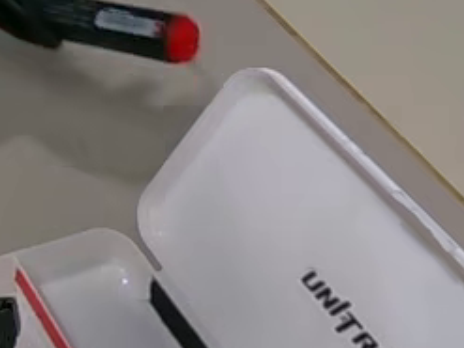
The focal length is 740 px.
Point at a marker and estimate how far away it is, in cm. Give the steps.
Pixel: (124, 29)
Opposite edges: (42, 15), (197, 42)
Span in the image = √((197 - 42)² + (42 - 15)²) = 157 px
Real span ≈ 6.8 cm
Distance from the camera = focal length × real span / span in the image = 740 × 6.8 / 157 = 32.1 cm
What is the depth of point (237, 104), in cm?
28.8
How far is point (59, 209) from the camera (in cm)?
32.5
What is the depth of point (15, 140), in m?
0.34
